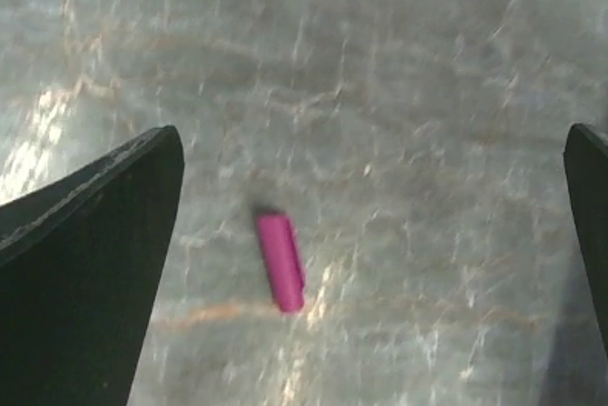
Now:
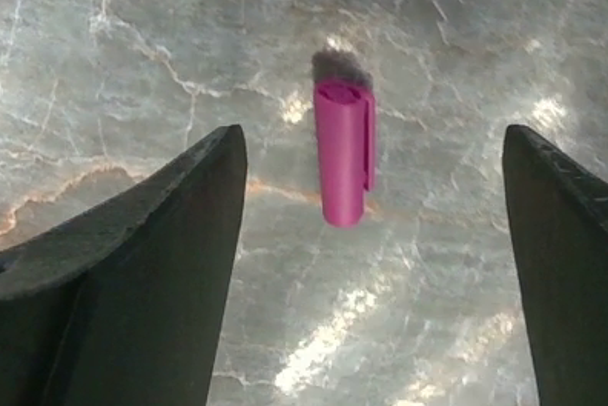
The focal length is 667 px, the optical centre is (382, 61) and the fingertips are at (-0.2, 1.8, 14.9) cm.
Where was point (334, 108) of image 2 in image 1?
[272, 222]
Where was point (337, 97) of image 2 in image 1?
[271, 216]
